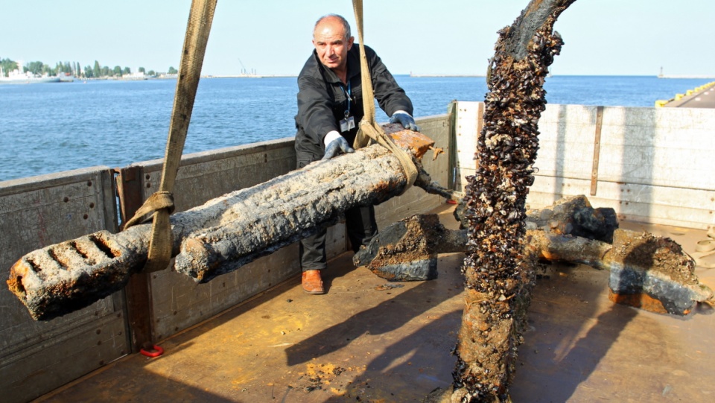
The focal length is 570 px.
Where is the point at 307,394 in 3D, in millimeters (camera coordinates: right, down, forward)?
(-288, 1120, 3293)

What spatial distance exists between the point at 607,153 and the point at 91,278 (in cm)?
620

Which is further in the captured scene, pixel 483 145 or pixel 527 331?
pixel 527 331

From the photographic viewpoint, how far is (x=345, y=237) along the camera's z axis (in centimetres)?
587

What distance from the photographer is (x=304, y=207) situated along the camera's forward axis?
2.88 m

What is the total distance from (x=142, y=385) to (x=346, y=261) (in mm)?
2581

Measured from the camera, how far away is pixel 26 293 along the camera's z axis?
212 cm

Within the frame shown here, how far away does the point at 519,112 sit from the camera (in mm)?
2691

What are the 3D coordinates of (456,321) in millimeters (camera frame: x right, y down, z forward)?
(738, 897, 4242)

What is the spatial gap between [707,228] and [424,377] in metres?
4.72

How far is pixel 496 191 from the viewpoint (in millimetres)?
2791

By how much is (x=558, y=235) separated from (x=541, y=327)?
114cm

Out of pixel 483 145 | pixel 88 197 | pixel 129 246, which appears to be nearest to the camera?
pixel 129 246

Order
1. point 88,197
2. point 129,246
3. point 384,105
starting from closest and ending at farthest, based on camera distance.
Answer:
1. point 129,246
2. point 88,197
3. point 384,105

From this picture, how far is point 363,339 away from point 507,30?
7.54 feet

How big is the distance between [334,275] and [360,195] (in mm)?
2200

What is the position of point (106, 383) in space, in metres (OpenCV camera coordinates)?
(-1.51, 1.09, 3.40)

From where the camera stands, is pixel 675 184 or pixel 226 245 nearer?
pixel 226 245

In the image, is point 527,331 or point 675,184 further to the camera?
point 675,184

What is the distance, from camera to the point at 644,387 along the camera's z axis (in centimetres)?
337

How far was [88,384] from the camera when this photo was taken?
11.1ft

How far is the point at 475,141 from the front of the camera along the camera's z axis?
7.62m

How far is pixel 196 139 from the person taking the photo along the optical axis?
72.0 ft
